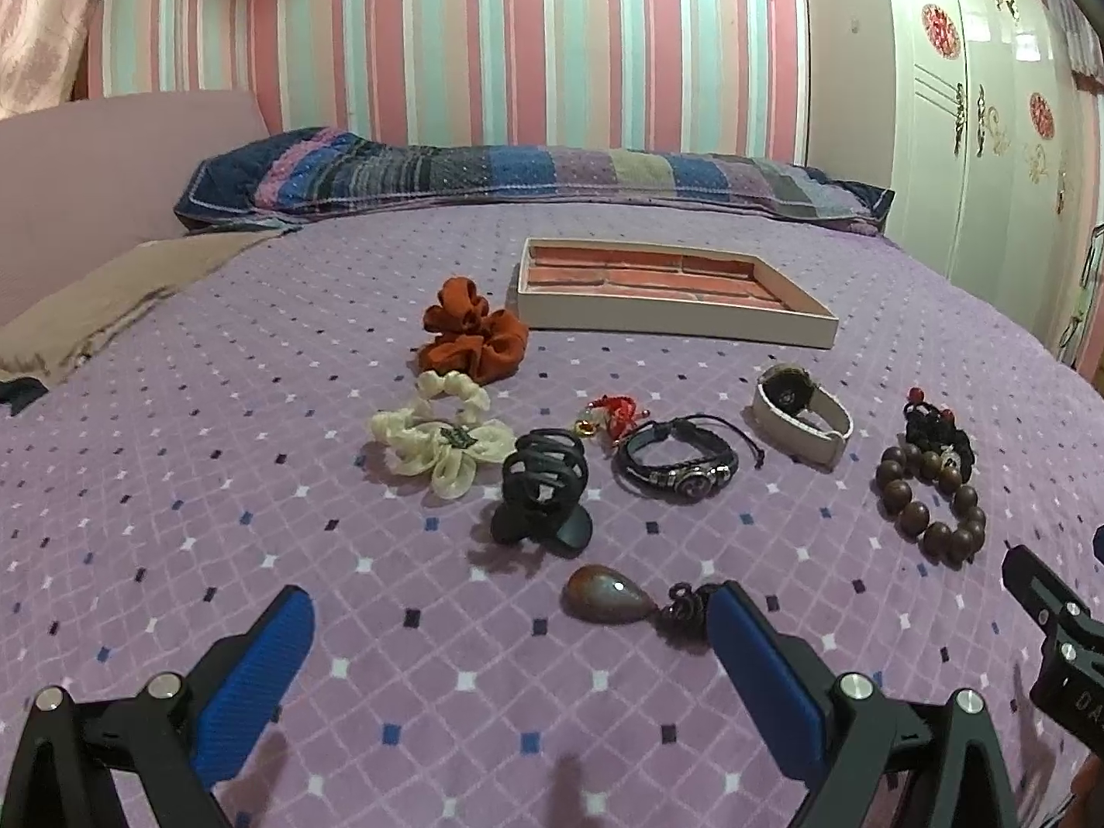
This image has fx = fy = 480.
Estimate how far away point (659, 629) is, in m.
0.186
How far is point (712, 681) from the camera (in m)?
0.164
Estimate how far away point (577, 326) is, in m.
0.428
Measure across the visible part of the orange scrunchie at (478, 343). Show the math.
Real size ≈ 7.9 cm
Edge pixels: (423, 319), (525, 343)
Size in the image = √((525 - 423)² + (343 - 319)²) = 105 px
